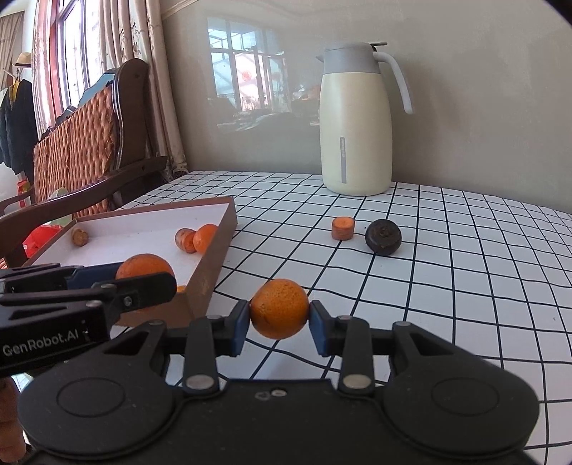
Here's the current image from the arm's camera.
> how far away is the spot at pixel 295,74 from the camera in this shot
~51.1 centimetres
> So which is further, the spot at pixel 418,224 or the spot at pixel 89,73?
The spot at pixel 89,73
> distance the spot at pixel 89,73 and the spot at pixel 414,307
~181.0 centimetres
